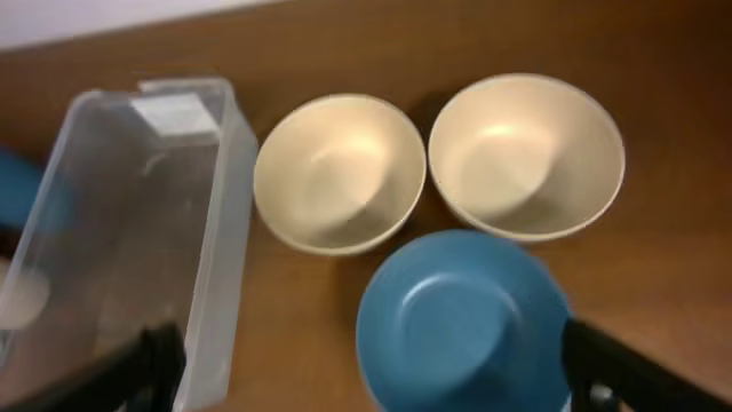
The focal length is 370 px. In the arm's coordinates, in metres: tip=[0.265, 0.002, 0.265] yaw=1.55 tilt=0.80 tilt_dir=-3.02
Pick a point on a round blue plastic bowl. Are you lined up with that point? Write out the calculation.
Round blue plastic bowl: pixel (459, 315)
Where the gripper would land if lowered straight down: (403, 345)
Offset right in the image ≈ 0.053 m
Offset up in the image ≈ 0.028 m
Image right, in the arm's axes = (cos(yaw), sin(yaw)) = (cos(1.55), sin(1.55)) = (0.021, 1.000)
Image up, in the arm's axes = (-sin(yaw), cos(yaw)) = (-1.000, 0.021)
Move = offset right × image right + offset up × image up = 0.053 × (0.021, 1.000) + 0.028 × (-1.000, 0.021) = (-0.027, 0.054) m
Goal = tip + move = (0.265, 0.002) + (-0.027, 0.054) = (0.238, 0.056) m
Distance to move = √((-0.027)² + 0.054²) = 0.060 m
Lined up (within 0.02 m)? 0.060 ≥ 0.02, so no
